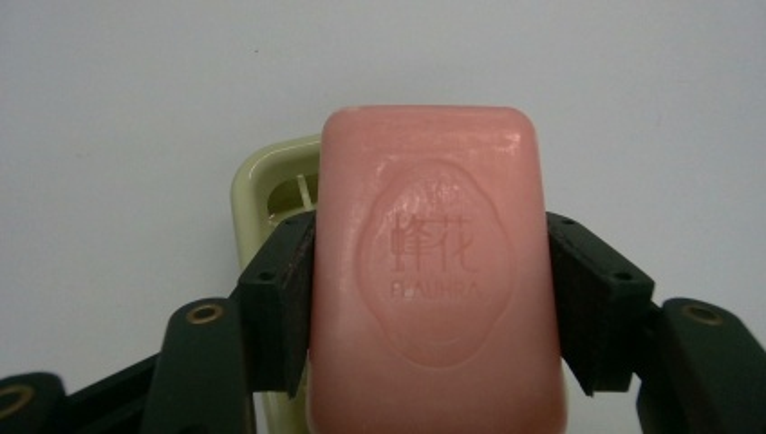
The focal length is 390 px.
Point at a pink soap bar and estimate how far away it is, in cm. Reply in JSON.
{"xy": [434, 357], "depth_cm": 6.9}
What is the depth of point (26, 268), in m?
0.157
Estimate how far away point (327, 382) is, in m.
0.070
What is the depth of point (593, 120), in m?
0.196
